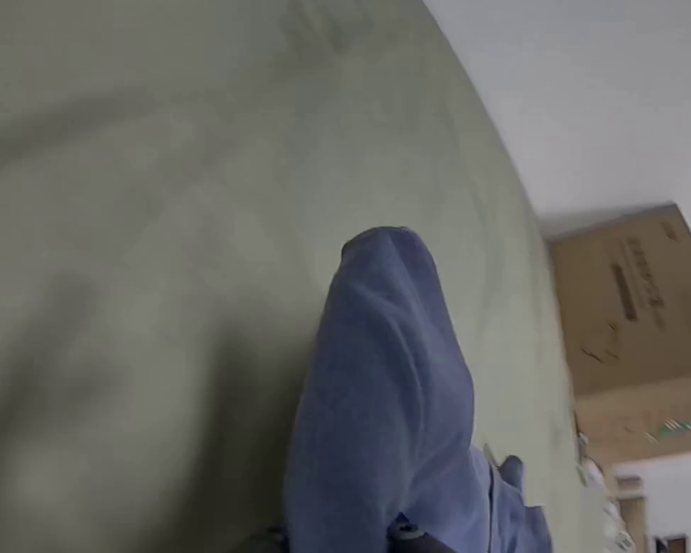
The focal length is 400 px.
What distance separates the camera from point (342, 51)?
0.284 m

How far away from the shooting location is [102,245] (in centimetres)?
9.9

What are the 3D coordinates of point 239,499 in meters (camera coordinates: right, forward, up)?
(-0.033, 0.109, -0.068)

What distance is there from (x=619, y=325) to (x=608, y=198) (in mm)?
439

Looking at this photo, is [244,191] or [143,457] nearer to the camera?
[143,457]

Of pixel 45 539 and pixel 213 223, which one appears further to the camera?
pixel 213 223

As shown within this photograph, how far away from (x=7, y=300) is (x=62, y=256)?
1.9 cm

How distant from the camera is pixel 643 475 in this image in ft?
7.010

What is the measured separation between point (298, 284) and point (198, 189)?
0.181ft

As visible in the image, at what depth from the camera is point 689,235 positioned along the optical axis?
3.122 ft

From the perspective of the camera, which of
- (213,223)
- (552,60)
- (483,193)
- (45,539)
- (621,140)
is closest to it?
(45,539)

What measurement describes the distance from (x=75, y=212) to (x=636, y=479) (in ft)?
10.783

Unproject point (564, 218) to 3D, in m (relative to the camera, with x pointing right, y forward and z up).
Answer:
(0.716, 1.217, 0.211)

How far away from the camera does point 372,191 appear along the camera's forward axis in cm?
24.6

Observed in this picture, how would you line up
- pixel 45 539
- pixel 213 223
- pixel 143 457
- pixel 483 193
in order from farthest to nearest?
pixel 483 193
pixel 213 223
pixel 143 457
pixel 45 539

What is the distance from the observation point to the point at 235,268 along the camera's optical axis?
13.8 centimetres

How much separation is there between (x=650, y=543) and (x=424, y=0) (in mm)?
3013

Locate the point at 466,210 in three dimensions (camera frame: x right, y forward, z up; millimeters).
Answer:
(129, 423, 73)

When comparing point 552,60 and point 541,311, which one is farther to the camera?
point 552,60

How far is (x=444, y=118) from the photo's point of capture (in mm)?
489

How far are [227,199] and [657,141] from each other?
129.8 centimetres

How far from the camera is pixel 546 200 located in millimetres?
1182

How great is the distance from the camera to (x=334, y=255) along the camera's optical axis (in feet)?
0.628
